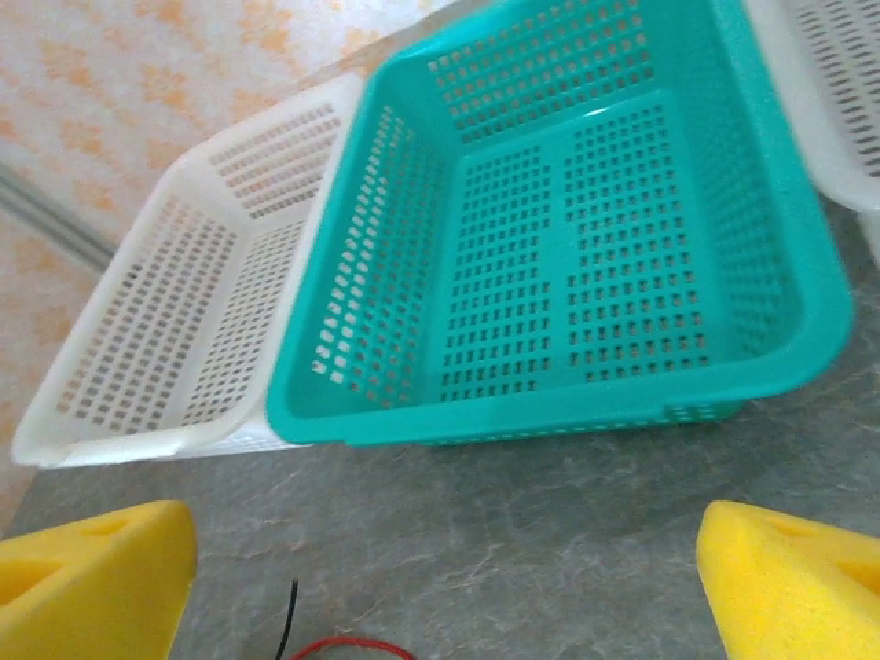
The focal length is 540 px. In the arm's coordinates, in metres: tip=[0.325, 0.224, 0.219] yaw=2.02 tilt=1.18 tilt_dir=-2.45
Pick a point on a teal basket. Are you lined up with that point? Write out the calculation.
Teal basket: pixel (572, 239)
Going straight down, the gripper lands at: (675, 655)
Gap right in the picture ≈ -0.005 m
Gap up in the picture ≈ 0.254 m
Picture right, in the arm's axes = (cos(yaw), sin(yaw)) = (cos(2.02), sin(2.02)) = (-0.434, 0.901)
Picture up, in the arm's axes = (-sin(yaw), cos(yaw)) = (-0.901, -0.434)
Move = gap right × picture right + gap up × picture up = -0.005 × (-0.434, 0.901) + 0.254 × (-0.901, -0.434) = (-0.227, -0.115) m
New position = tip + move = (0.325, 0.224) + (-0.227, -0.115) = (0.098, 0.109) m
Length of the move = √((-0.227)² + (-0.115)²) = 0.254 m
Lined up (within 0.02 m)? 0.254 ≥ 0.02, so no
